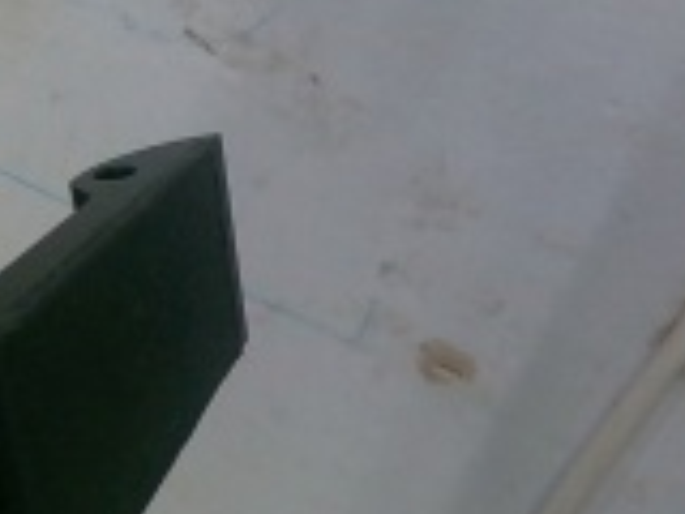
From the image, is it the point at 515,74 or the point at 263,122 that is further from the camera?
the point at 263,122

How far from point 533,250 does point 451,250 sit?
0.02 meters

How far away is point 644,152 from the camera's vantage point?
21.4 cm

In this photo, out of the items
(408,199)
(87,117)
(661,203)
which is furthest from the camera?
(87,117)

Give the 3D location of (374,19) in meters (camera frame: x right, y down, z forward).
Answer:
(0.008, -0.059, 0.233)

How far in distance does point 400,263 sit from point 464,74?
0.05m

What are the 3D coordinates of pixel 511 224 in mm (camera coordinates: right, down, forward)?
(42, -8, 229)

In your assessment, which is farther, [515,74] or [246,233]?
[246,233]

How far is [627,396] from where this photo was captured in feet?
0.74

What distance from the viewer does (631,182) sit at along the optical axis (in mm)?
216

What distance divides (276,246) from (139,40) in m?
0.07

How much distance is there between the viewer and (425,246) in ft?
0.78

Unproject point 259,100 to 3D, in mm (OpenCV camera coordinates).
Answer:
(-21, -41, 248)

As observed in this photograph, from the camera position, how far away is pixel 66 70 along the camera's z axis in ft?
0.88

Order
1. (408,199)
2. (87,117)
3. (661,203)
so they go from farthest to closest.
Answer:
(87,117), (408,199), (661,203)

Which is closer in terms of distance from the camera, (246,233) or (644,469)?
(644,469)

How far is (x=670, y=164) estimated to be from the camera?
0.21 meters

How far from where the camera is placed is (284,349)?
0.26m

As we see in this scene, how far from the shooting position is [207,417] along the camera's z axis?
0.27m

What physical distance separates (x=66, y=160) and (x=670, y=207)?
162 mm

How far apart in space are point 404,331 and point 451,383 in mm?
18

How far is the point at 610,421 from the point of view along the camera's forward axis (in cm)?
22.8

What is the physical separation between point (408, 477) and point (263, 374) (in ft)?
0.15
